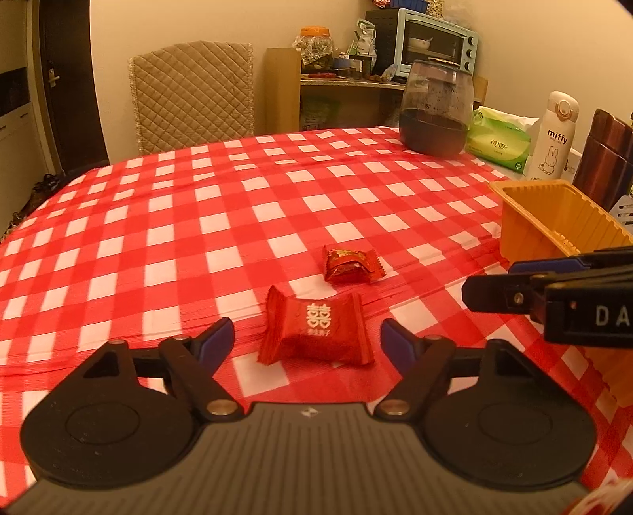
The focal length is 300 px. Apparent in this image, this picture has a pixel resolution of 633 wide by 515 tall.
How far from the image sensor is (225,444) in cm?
4.7

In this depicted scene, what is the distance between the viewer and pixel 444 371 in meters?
0.075

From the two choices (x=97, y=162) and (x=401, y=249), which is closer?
(x=401, y=249)

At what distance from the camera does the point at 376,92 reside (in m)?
1.245

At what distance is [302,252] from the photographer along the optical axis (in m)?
0.244

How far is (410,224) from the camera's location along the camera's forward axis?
285mm

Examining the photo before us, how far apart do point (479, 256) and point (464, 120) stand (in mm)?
286

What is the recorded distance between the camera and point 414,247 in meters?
0.256

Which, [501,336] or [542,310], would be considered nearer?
[542,310]

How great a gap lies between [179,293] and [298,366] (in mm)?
103

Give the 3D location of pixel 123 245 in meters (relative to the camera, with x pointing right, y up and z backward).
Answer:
(-0.175, 0.005, -0.242)

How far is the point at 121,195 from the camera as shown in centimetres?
31.6

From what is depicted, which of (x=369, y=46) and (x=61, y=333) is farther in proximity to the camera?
(x=369, y=46)

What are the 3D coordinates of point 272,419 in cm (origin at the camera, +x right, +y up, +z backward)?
(-0.8, -3.7, -5.6)

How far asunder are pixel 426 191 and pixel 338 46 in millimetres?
1098

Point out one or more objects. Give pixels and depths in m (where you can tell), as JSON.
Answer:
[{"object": "checked tablecloth", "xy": [237, 222], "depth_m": 0.275}, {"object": "quilted chair", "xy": [193, 96], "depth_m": 0.844}, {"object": "smaller shiny red candy", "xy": [350, 265], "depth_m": 0.211}, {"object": "green tissue pack", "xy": [499, 138], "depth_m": 0.456}, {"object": "white bottle", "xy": [551, 136]}, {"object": "dark glass jar", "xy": [435, 111]}]

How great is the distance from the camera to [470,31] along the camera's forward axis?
872 millimetres

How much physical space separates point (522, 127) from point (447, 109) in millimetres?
209
